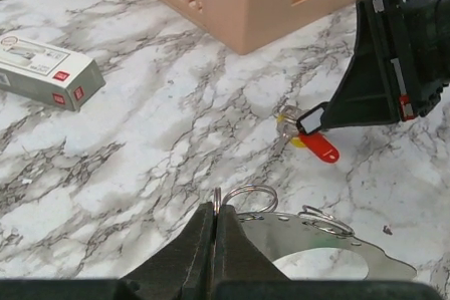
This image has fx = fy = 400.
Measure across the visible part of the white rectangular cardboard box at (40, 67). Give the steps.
Real span ≈ 6.1 cm
Edge pixels: (32, 98), (47, 44)
Apparent span = √((47 − 32)² + (98 − 44)²) = 56 px
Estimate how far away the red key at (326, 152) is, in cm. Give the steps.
Real span ≈ 3.7 cm
Edge pixels: (310, 136), (336, 162)
Apparent span = √((336 − 310)² + (162 − 136)²) = 37 px
Distance from the camera = focal length × real span ÷ apparent span = 400 × 3.7 ÷ 37 = 40.0 cm
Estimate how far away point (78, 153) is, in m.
0.369
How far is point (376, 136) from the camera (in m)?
0.414
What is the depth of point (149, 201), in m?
0.341
